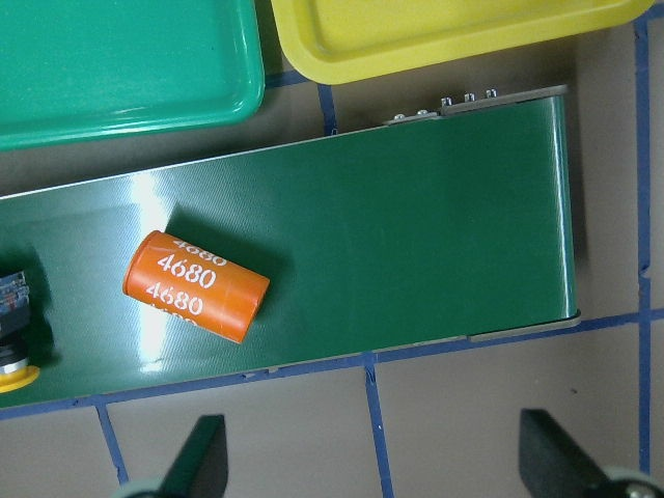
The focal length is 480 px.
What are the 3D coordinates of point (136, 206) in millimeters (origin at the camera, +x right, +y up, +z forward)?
(-130, 28, 317)

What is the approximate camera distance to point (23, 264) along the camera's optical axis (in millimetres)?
328

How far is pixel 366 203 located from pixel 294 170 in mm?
52

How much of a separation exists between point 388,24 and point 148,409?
1.239 ft

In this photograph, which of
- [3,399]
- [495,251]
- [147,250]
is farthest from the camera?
[3,399]

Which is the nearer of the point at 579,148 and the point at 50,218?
the point at 50,218

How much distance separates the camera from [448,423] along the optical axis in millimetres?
433

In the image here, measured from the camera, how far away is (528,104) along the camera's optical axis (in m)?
0.298

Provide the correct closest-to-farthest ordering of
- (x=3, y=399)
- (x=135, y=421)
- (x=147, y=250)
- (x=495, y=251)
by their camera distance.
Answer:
1. (x=147, y=250)
2. (x=495, y=251)
3. (x=3, y=399)
4. (x=135, y=421)

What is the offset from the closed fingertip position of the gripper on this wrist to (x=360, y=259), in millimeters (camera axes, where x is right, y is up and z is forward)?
(6, 50, 163)

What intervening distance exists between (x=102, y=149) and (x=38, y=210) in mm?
78

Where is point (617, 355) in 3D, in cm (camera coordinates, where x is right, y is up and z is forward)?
(24.5, -9.2, 41.5)

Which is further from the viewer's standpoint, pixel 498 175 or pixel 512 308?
pixel 512 308

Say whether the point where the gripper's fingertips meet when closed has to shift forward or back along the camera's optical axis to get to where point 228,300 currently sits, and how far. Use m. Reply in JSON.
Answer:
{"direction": "forward", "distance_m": 0.141}

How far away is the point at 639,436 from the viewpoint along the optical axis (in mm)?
436

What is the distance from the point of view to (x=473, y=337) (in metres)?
0.336

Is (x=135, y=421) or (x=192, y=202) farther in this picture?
(x=135, y=421)

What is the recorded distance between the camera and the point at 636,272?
396 millimetres

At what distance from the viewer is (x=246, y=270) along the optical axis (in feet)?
1.042

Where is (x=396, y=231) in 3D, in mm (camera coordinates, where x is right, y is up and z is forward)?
(41, 11, 319)

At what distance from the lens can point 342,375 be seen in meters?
0.422

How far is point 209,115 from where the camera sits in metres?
0.343

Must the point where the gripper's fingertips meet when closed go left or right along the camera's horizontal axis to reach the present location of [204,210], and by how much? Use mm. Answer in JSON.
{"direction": "left", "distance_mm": 97}

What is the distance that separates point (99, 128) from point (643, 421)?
51.7 centimetres

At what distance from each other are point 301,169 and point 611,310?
0.953ft

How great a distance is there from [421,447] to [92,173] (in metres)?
0.366

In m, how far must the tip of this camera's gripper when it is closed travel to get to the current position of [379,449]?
0.309
